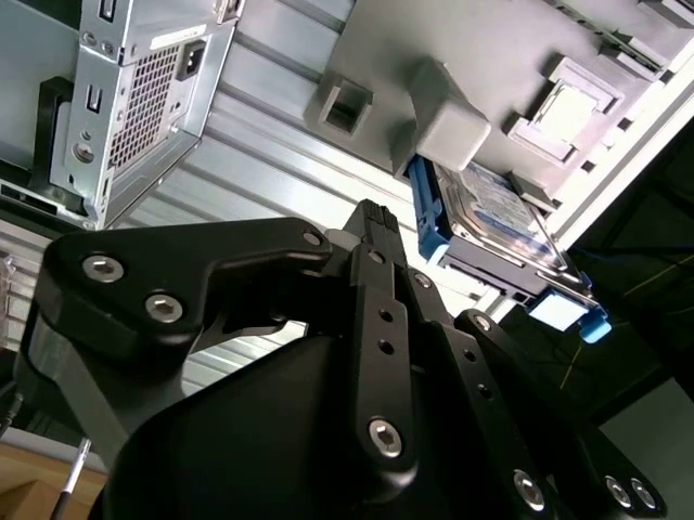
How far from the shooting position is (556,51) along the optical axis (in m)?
0.302

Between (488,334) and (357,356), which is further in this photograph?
(488,334)

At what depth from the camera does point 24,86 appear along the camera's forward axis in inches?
7.39

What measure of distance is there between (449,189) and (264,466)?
0.231 m

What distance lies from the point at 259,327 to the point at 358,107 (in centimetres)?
25.0

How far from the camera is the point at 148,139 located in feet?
0.911

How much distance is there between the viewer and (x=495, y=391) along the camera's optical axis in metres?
0.087

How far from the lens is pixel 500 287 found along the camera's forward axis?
0.784ft

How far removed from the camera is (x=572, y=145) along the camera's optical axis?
332 millimetres

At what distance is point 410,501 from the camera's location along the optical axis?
0.213ft

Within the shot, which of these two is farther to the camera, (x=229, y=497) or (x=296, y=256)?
(x=296, y=256)

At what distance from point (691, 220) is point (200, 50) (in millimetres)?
1459

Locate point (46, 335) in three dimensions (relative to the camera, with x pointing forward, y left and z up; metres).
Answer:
(0.074, 0.052, -0.013)

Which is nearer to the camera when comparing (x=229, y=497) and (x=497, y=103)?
(x=229, y=497)

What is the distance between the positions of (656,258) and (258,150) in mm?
1429

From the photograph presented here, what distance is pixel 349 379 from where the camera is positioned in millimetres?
74

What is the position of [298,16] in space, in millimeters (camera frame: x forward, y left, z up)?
(307, 34, 174)

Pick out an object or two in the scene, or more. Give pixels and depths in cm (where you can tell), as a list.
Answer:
- disk [493, 211]: 27.2 cm
- fixture [455, 65]
